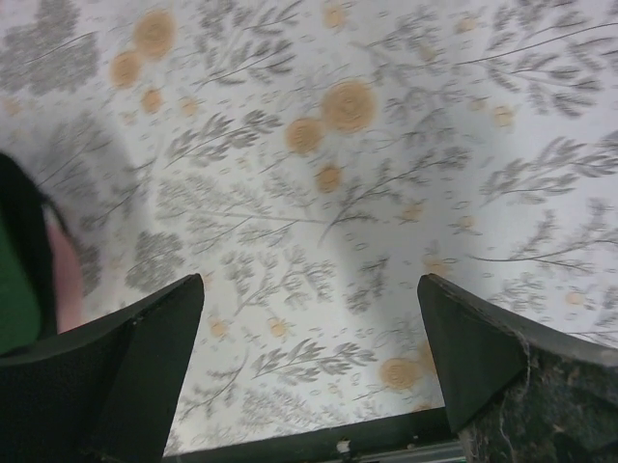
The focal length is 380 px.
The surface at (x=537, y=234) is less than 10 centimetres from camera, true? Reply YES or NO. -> NO
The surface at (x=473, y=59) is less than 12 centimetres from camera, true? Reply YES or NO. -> NO
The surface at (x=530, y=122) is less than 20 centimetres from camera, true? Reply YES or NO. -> NO
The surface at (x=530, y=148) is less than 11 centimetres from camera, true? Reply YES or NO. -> NO
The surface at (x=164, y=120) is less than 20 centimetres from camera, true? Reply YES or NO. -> NO
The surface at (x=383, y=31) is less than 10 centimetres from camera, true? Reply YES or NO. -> NO
